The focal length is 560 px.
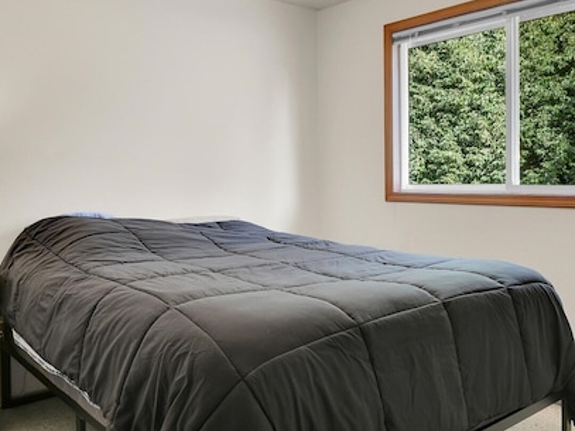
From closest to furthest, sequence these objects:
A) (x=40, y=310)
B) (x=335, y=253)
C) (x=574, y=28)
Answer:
(x=40, y=310) → (x=335, y=253) → (x=574, y=28)

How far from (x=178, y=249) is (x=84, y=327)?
886 mm

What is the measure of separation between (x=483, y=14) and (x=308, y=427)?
2.85 meters

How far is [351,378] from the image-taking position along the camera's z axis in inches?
56.6

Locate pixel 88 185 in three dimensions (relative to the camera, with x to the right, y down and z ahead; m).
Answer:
(-1.15, -0.17, 3.17)

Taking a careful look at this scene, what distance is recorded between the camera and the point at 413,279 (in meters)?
1.94

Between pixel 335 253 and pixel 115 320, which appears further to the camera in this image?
pixel 335 253

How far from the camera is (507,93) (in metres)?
3.30

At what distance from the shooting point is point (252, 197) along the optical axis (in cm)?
398

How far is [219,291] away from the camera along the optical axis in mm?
1740

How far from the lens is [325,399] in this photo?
1.36m

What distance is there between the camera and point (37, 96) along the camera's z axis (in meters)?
2.98

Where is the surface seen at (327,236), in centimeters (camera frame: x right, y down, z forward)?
(30, 16, 433)

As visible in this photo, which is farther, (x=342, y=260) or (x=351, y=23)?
(x=351, y=23)

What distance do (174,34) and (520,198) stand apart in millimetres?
2292

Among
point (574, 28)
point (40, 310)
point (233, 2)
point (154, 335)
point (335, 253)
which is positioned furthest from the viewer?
point (233, 2)

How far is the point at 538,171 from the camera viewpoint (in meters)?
3.22

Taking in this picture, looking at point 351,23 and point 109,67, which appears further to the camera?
point 351,23

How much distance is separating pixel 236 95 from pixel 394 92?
3.56 feet

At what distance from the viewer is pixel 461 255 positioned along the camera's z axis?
3499mm

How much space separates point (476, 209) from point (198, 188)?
173cm

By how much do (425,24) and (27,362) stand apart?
2.99m

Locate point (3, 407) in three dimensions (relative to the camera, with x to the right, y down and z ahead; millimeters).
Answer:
(-1431, 967, 2799)
